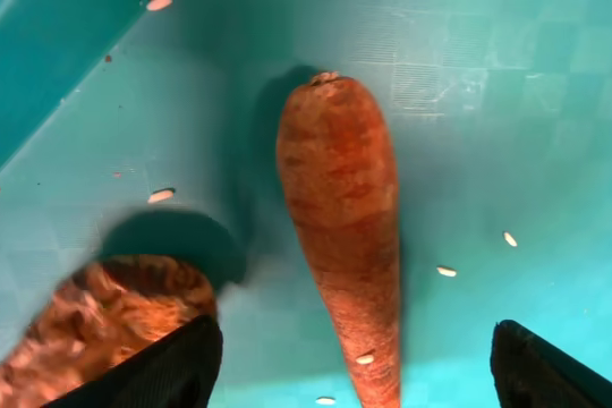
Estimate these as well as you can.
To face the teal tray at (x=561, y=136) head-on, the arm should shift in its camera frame up.
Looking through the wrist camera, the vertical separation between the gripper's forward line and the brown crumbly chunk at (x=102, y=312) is 9 mm up.
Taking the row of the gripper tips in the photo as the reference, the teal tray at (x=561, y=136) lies above it.
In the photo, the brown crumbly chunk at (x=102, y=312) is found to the left of the gripper.
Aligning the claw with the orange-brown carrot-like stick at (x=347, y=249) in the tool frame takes 2 mm left and 24 mm up.
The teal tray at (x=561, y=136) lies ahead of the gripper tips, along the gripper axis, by 38 mm.
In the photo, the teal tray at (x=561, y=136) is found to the right of the gripper.
